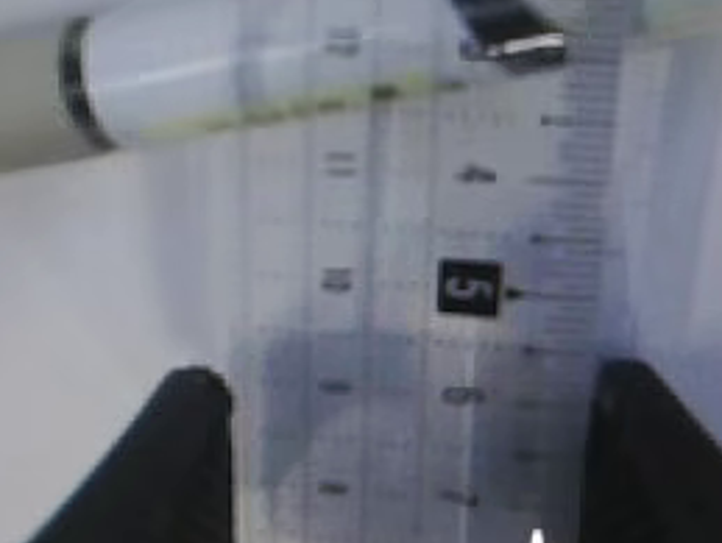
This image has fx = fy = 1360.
Q: What distance separates the pale pen at (349,48) from the camera? Use a full sentence.
A: In camera coordinates, the pale pen at (349,48) has a depth of 107 mm.
Q: Let me know the depth of pixel (519,299). Use a full sentence.
A: Pixel (519,299) has a depth from the camera of 116 mm.
Q: Where along the depth axis is pixel (40,160), counting from the camera? Use a full sentence.
A: From where the picture was taken, pixel (40,160) is about 116 mm away.
Q: Which is nearer in depth, pixel (327,32) or pixel (29,446)? Use a full sentence.
A: Out of pixel (327,32) and pixel (29,446), closest to the camera is pixel (327,32).
Q: What's the distance to pixel (525,43) from the camera position? Use a full sentence.
A: Along the camera's viewing axis, pixel (525,43) is 104 mm out.
